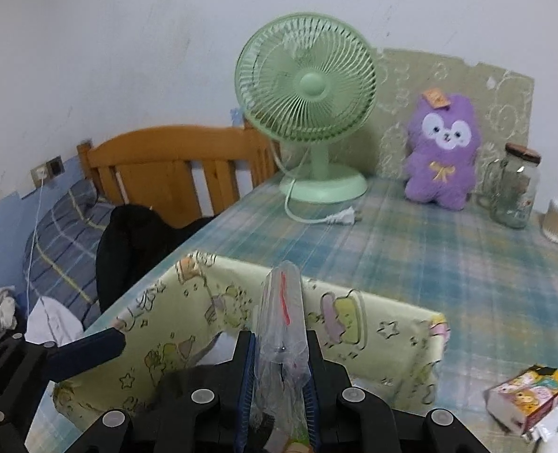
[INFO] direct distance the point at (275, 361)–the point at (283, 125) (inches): 15
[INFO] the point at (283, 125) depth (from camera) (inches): 17
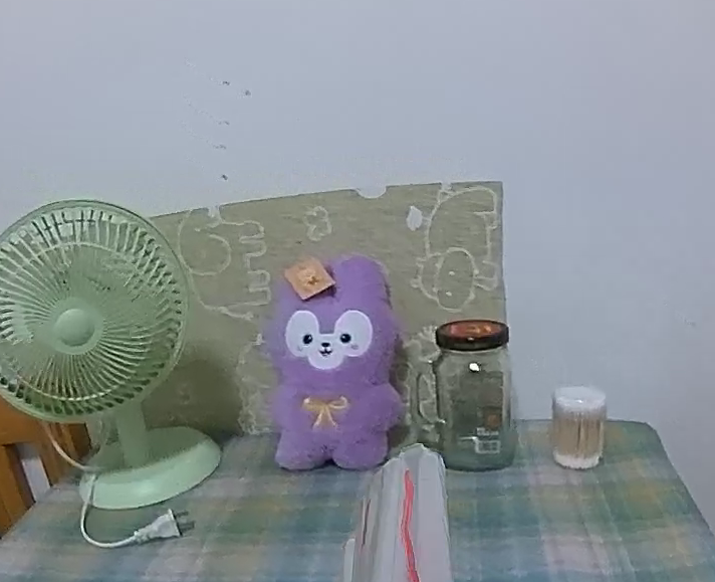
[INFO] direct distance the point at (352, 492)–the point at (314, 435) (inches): 3
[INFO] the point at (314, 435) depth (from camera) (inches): 24
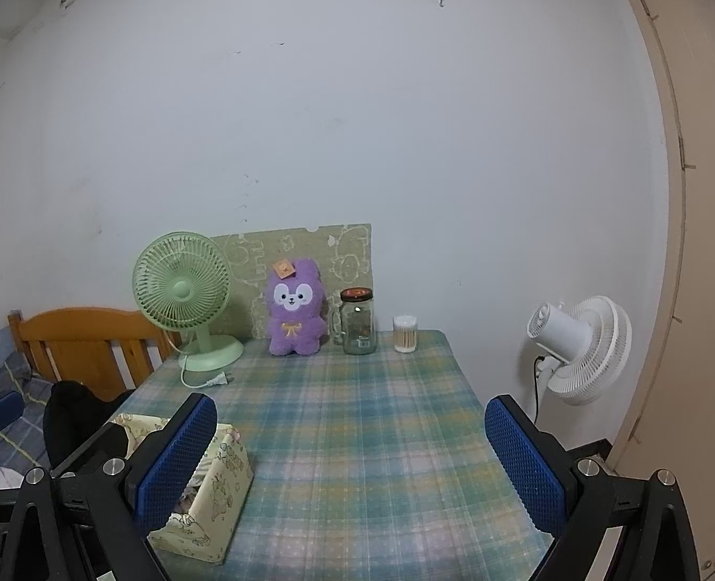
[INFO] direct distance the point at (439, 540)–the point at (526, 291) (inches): 28
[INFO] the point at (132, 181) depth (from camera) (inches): 28
